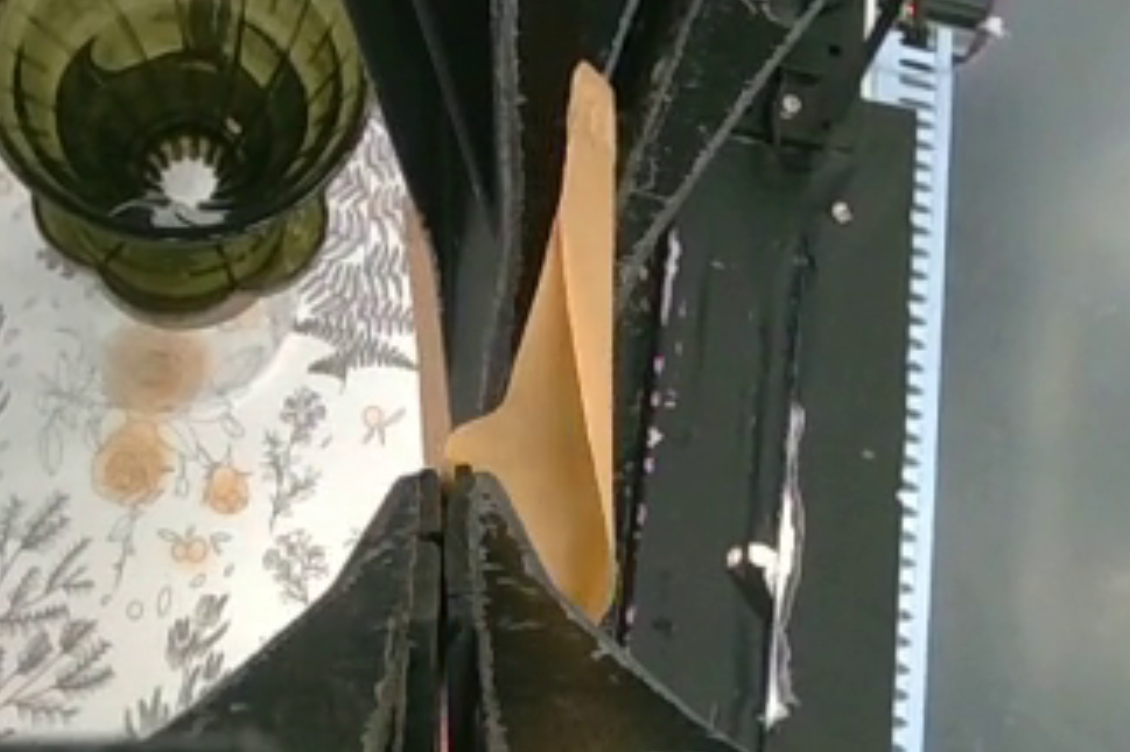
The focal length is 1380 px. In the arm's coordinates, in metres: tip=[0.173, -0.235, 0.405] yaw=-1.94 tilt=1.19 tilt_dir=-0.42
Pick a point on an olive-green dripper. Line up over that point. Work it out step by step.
Olive-green dripper: pixel (166, 43)
Going straight down, the gripper lands at: (331, 711)
Offset right in the image ≈ -0.059 m
Offset up in the image ≈ 0.185 m
Image right, in the arm's axes = (cos(yaw), sin(yaw)) = (cos(-1.94), sin(-1.94)) = (-0.361, -0.933)
Image up, in the arm's axes = (-sin(yaw), cos(yaw)) = (0.933, -0.361)
Move = offset right × image right + offset up × image up = -0.059 × (-0.361, -0.933) + 0.185 × (0.933, -0.361) = (0.194, -0.012) m
New position = tip + move = (0.173, -0.235) + (0.194, -0.012) = (0.367, -0.247) m
Distance to move = √(0.194² + (-0.012)²) = 0.194 m
Already lined up (within 0.02 m)? 0.194 ≥ 0.02, so no
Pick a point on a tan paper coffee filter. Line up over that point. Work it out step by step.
Tan paper coffee filter: pixel (554, 449)
Going straight down, the gripper lands at: (331, 711)
Offset right in the image ≈ 0.014 m
Offset up in the image ≈ 0.009 m
Image right, in the arm's axes = (cos(yaw), sin(yaw)) = (cos(-1.94), sin(-1.94)) = (-0.361, -0.933)
Image up, in the arm's axes = (-sin(yaw), cos(yaw)) = (0.933, -0.361)
Move = offset right × image right + offset up × image up = 0.014 × (-0.361, -0.933) + 0.009 × (0.933, -0.361) = (0.003, -0.016) m
New position = tip + move = (0.173, -0.235) + (0.003, -0.016) = (0.176, -0.251) m
Distance to move = √(0.003² + (-0.016)²) = 0.016 m
Already lined up (within 0.02 m)? 0.016 < 0.02, so yes
